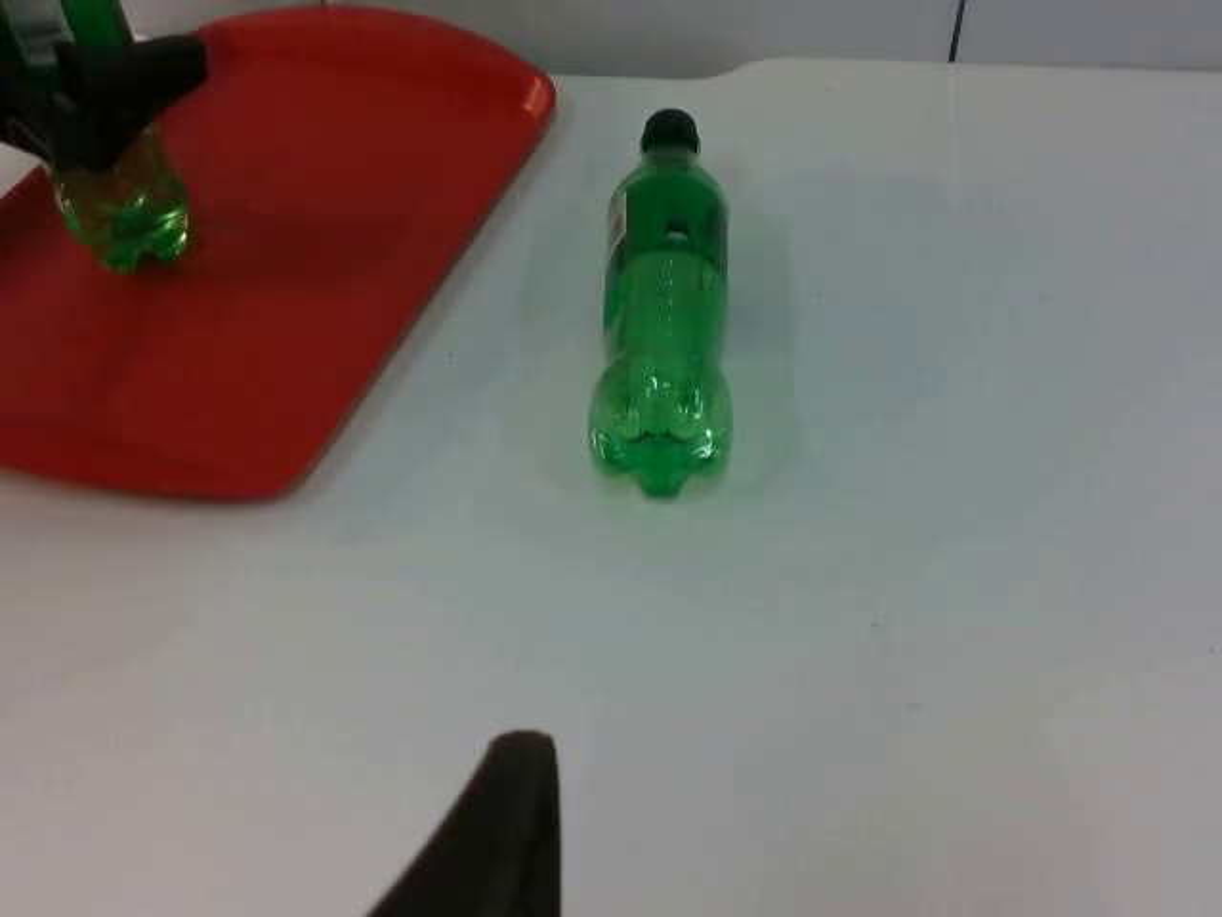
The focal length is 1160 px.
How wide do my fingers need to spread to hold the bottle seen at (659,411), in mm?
57
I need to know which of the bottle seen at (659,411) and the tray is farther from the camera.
tray
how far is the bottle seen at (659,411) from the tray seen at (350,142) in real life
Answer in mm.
326
